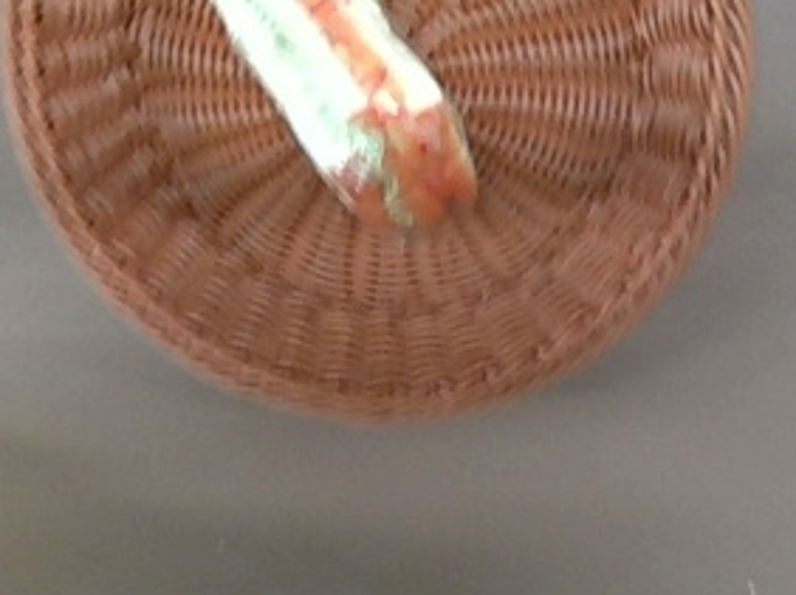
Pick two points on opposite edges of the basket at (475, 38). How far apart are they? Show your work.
True size ~ 28.8 cm
Edge pixels: (4, 38), (749, 38)
Size in the image = 749 - 4 = 745 px
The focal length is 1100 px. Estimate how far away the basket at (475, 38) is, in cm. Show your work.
Depth = focal length * true size / size in the image = 1100 * 28.8 / 745 = 42.5 cm
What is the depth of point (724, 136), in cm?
43.6
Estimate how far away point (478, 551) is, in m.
0.563
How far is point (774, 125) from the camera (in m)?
0.488
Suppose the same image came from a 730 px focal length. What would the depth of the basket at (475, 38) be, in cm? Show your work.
Depth = focal length * true size / size in the image = 730 * 28.8 / 745 = 28.2 cm
